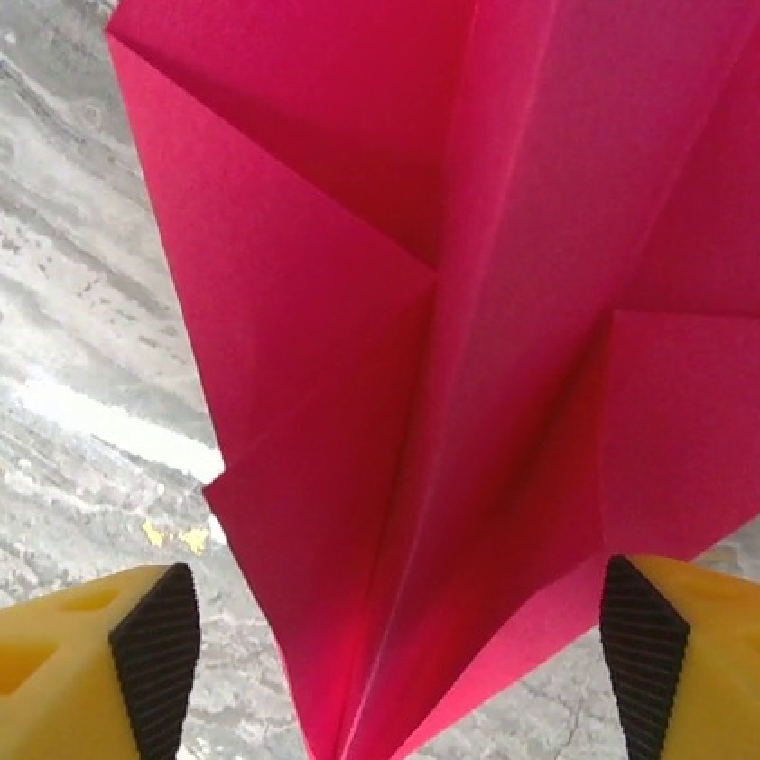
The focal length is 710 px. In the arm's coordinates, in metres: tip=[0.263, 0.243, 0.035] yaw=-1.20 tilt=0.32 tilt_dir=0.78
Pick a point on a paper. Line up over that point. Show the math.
Paper: pixel (560, 199)
Going straight down, the gripper lands at: (406, 569)
Gap right in the image: about 0.020 m
Gap up in the image: about 0.051 m
Image right, in the arm's axes = (cos(yaw), sin(yaw)) = (cos(-1.20), sin(-1.20)) = (0.362, -0.932)
Image up, in the arm's axes = (-sin(yaw), cos(yaw)) = (0.932, 0.362)
Move = gap right * image right + gap up * image up = 0.020 * (0.362, -0.932) + 0.051 * (0.932, 0.362) = (0.055, 0.000) m
Target = tip + move = (0.263, 0.243) + (0.055, 0.000) = (0.318, 0.243) m
Length of the move = sqrt(0.055^2 + 0.000^2) = 0.055 m
Lined up already (within 0.02 m)? 0.055 >= 0.02, so no
